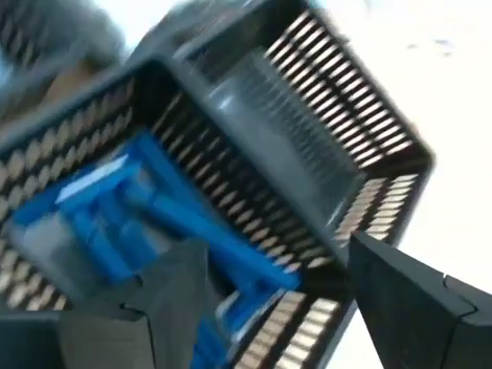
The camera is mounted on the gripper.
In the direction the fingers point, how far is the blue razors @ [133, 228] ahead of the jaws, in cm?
5 centimetres.
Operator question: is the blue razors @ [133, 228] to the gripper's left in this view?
Yes.
